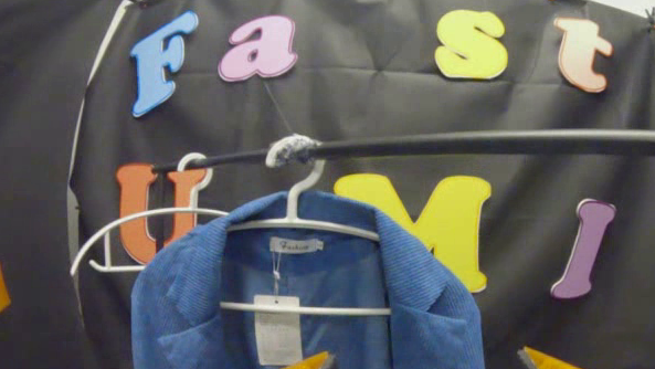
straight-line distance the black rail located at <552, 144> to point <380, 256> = 0.208 m
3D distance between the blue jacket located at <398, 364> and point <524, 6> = 1.078 m
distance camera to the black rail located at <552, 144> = 0.196 m
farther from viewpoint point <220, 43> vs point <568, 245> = point <220, 43>
